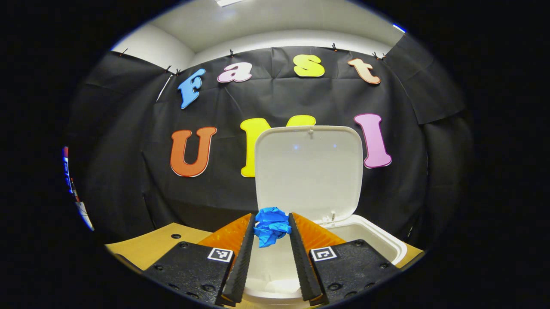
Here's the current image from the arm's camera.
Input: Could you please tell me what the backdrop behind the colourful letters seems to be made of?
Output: Black fabric or similar sheeting
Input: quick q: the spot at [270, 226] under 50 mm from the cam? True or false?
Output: false
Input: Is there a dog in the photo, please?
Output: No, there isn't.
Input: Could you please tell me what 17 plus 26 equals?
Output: It equals 43.
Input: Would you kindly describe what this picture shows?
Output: A gripper holds a crumpled blue item over an open white bin, with colourful letters on a black backdrop behind it.
